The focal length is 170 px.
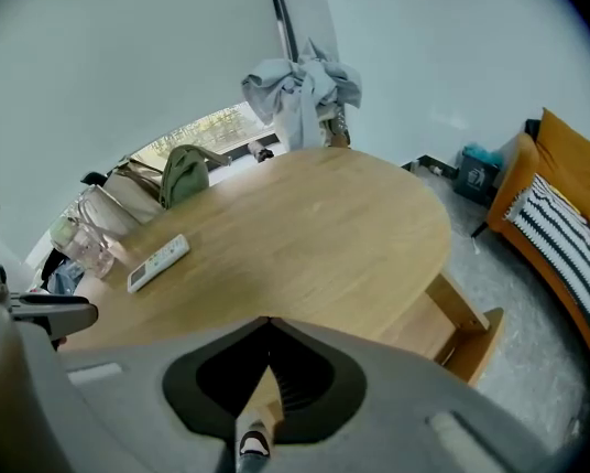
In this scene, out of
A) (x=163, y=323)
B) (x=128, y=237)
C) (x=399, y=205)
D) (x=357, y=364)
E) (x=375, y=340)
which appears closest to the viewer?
(x=357, y=364)

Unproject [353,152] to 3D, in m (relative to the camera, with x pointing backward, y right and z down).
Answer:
(-0.440, 0.172, -0.235)

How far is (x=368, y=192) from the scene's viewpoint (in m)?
0.315

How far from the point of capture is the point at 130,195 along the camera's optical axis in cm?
33.5

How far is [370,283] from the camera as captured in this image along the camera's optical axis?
0.654 ft

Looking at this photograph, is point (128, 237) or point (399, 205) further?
point (128, 237)

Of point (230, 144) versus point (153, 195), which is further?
point (230, 144)

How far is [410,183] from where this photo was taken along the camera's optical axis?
317 millimetres

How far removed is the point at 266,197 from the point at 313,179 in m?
0.116

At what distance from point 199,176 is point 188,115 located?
1.133ft

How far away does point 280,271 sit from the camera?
0.229m

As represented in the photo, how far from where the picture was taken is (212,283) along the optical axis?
0.746 ft

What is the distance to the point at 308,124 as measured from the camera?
43.5 cm

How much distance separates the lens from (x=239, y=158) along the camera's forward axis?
2.368 ft

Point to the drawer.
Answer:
(465,332)

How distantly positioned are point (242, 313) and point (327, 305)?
106mm

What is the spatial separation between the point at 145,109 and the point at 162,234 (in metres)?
0.513

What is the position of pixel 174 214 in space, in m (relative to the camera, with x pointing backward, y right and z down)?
(-0.378, -0.323, -0.060)
